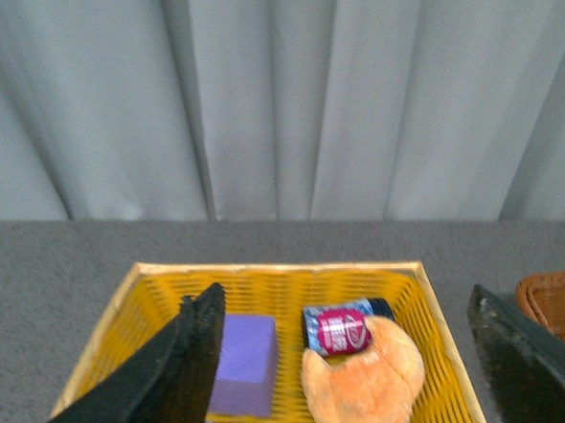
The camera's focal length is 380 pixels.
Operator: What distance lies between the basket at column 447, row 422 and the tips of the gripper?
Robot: The gap is 9.1 inches.
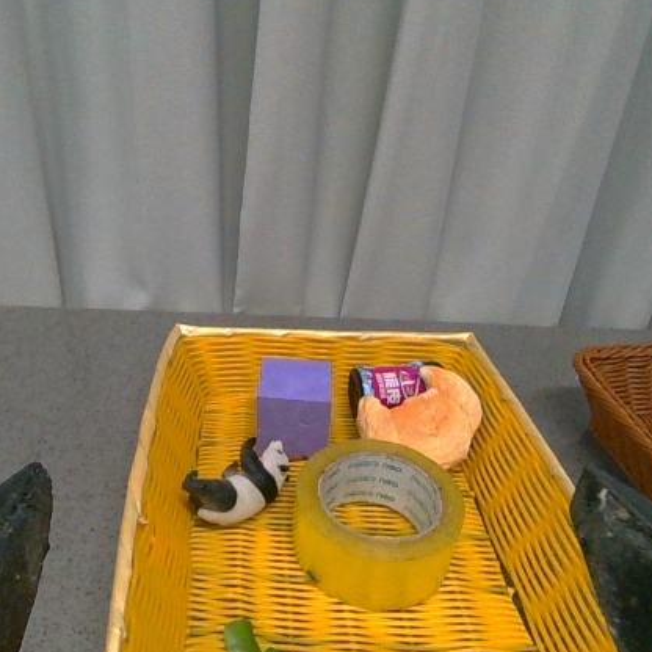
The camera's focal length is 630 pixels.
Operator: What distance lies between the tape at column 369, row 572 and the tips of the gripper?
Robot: The gap is 11.7 inches.
